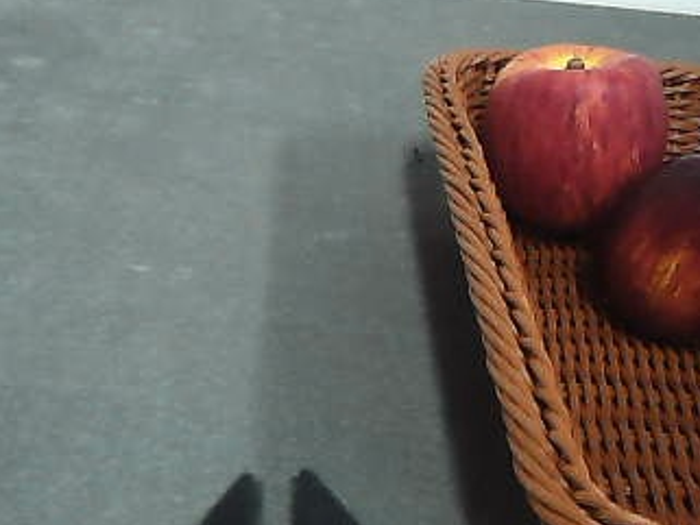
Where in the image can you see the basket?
(589, 471)

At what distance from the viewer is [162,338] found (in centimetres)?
33.7

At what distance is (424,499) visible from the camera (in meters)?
0.288

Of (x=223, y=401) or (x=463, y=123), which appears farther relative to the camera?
(x=463, y=123)

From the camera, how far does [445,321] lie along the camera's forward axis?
36.7 cm

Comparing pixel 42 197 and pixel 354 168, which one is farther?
pixel 354 168

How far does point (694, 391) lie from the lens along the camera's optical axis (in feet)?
1.105

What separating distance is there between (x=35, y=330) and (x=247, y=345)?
0.238 feet

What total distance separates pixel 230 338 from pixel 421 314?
0.074 meters

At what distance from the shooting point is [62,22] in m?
0.583

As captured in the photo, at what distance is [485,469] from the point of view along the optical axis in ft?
0.995

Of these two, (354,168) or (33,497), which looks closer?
(33,497)

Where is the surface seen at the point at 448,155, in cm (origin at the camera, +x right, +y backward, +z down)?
(3.4, -35.0, -3.7)

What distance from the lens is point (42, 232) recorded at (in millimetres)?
383

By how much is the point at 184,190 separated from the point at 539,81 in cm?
15.5

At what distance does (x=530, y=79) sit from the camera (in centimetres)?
38.1

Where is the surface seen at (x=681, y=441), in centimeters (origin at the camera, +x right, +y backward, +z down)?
(10.2, -31.4, 5.5)

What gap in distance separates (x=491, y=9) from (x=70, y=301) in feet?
1.450
